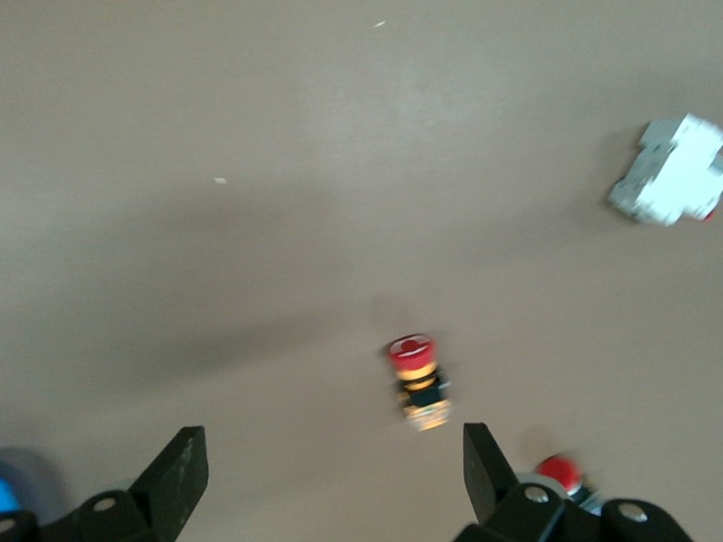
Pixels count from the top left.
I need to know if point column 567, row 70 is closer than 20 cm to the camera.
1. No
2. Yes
1
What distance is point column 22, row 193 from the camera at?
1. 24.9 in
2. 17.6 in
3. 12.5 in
3
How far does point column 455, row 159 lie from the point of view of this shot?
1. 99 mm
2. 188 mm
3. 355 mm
3
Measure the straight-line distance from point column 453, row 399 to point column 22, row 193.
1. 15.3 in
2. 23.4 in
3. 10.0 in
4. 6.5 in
1
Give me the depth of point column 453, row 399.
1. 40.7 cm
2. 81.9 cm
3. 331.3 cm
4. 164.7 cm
1
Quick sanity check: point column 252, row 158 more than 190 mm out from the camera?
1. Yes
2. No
1
